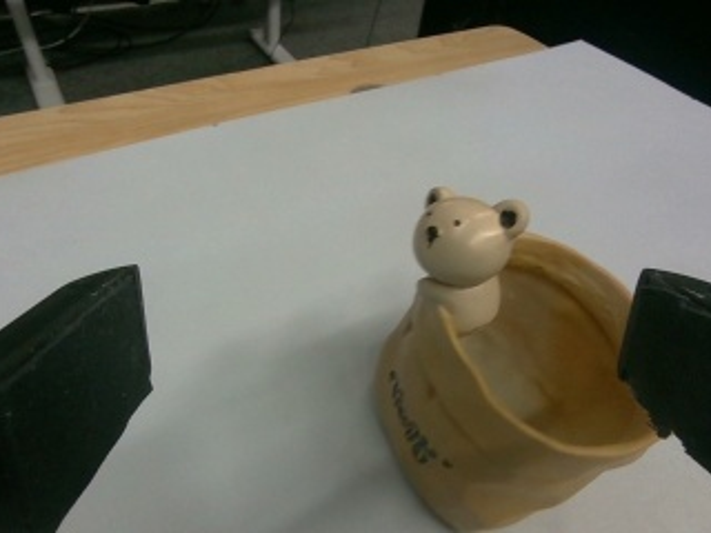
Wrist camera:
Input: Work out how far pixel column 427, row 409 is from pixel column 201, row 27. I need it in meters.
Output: Approx. 1.973 metres.
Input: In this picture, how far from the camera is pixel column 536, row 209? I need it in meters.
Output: Approx. 0.306 metres.
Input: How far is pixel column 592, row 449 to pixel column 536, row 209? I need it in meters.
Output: Approx. 0.210 metres.
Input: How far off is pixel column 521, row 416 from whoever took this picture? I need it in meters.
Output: Approx. 0.201 metres.
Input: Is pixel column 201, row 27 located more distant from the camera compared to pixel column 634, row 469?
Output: Yep.
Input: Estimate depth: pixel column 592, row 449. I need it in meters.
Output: Approx. 0.119 metres.
